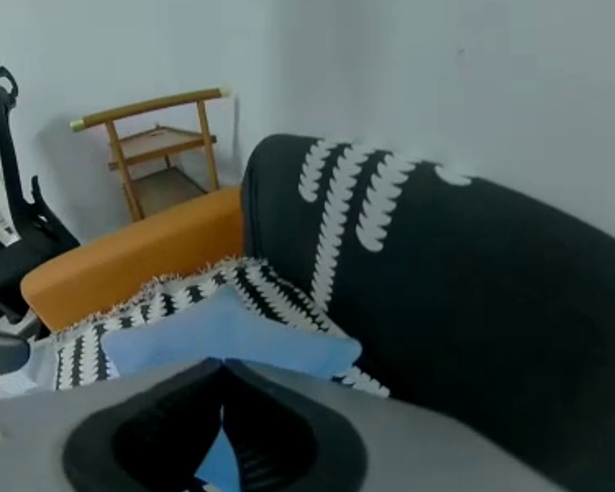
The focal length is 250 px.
Query: I'm trying to figure out how much farther back pixel (145,69) is than pixel (417,158). Any idea (centimetres)?
Result: 46.6 centimeters
Query: How much depth separates pixel (415,327) from pixel (145,79) (centimetres)?
Result: 49.2 centimeters
Query: Depth of pixel (72,31) from the viewer (centimetres)?
Result: 49.7 centimeters
Query: From the camera, how far is pixel (135,110) (centimetres)?
Result: 38.3 centimeters
Query: Find the distance between pixel (40,215) and the camera. In centimetres, please.
Result: 47.8 centimeters
Query: Give an estimate of the distance between pixel (40,215) and pixel (72,31). In centimetres, please.
Result: 81.0 centimeters
